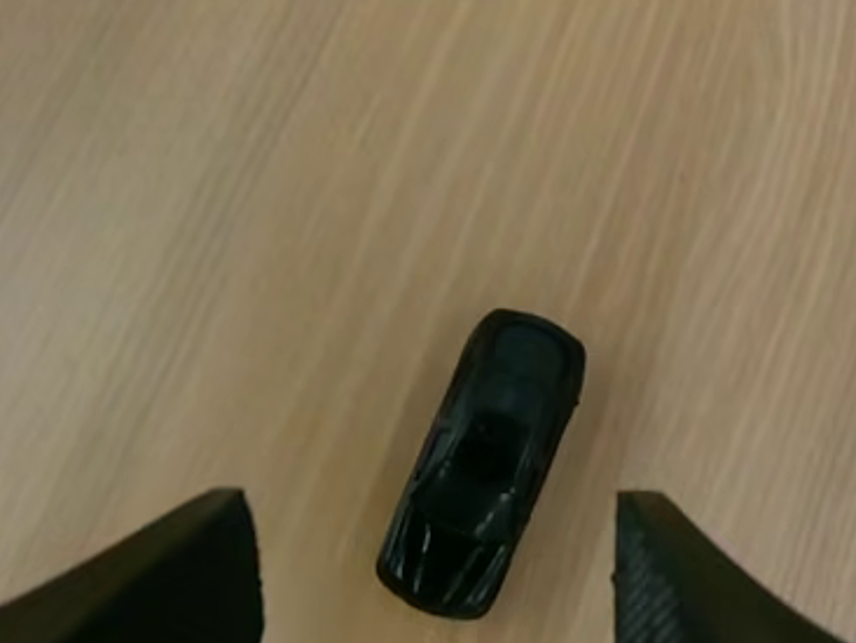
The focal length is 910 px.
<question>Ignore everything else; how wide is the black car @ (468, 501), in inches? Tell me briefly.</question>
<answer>Side to side, the width of the black car @ (468, 501) is about 1.0 in.</answer>
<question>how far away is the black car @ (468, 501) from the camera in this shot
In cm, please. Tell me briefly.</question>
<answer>The black car @ (468, 501) sits 19.1 cm from the camera.</answer>
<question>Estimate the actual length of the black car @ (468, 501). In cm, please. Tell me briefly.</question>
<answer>Physically, the black car @ (468, 501) is about 6.7 cm in length.</answer>
